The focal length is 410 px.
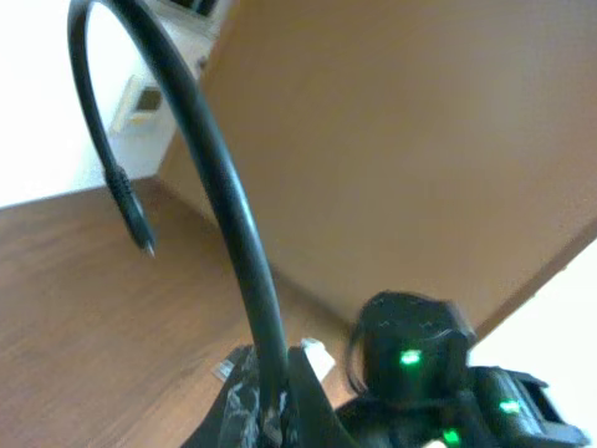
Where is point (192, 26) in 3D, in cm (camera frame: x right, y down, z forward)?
(-21.7, -40.1, 81.1)

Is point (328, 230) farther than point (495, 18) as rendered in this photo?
Yes

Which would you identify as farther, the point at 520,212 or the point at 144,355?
the point at 520,212

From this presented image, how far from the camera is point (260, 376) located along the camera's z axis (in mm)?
77

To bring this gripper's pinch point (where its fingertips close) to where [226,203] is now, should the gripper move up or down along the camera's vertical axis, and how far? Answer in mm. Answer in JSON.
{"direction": "up", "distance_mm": 38}

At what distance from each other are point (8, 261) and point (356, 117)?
0.685 metres

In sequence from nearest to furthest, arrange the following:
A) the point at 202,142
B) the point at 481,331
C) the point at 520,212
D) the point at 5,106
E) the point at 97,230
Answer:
the point at 202,142 < the point at 5,106 < the point at 97,230 < the point at 520,212 < the point at 481,331

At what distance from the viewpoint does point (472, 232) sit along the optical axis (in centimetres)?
86.3

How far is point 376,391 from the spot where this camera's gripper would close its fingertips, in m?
0.210

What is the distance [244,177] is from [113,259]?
15.14 inches

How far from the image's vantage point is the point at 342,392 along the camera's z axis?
750 millimetres

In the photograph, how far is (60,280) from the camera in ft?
1.950

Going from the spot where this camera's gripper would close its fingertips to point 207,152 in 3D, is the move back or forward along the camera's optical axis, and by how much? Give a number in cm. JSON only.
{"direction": "back", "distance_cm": 2.5}

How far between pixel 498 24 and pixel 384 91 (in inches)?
8.95

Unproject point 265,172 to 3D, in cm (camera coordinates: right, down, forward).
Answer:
(-7.9, -12.2, 95.9)

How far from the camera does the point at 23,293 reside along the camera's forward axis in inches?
21.29

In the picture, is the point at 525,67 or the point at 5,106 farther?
the point at 525,67

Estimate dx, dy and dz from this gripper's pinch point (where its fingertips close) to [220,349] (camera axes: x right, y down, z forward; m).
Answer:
(-0.124, 0.173, 0.568)

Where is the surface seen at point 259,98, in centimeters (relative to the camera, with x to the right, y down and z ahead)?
(-9.0, -28.5, 92.0)

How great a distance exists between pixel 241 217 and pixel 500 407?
0.285m

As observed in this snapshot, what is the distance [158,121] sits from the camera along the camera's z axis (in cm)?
89.1

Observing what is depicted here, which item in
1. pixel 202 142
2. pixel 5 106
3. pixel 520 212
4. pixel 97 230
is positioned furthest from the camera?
pixel 520 212

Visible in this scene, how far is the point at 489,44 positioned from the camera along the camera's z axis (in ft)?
2.496

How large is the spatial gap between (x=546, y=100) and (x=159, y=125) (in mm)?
787

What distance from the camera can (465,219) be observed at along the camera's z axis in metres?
0.859

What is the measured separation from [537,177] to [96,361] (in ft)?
2.723

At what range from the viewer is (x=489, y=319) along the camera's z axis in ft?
2.933
